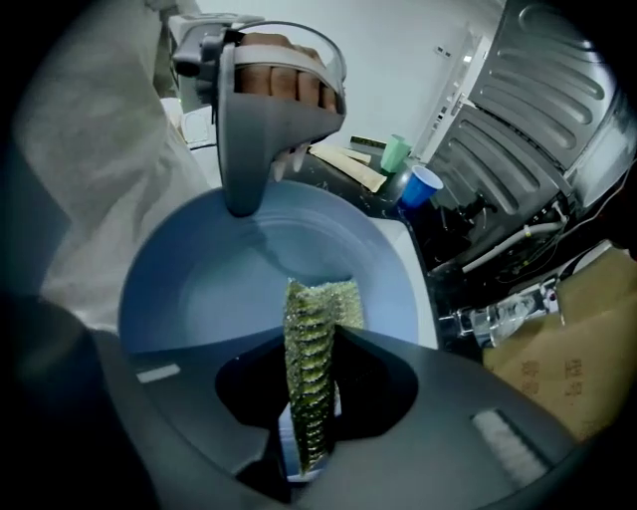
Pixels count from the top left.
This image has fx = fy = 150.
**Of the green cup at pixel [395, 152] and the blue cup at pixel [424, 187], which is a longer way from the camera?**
the green cup

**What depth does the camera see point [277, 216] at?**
12.4 cm

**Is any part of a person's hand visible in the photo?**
Yes, a person's fingers can be seen near the top.

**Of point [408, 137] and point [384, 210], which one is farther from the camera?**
point [408, 137]

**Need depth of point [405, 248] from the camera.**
26.5 cm

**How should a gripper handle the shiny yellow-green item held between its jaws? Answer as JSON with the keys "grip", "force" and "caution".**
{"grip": "pinch it between both jaws", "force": "gentle but firm", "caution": "it looks soft and may bend or slip, so move it smoothly"}

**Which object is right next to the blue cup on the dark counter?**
A green cup-like container

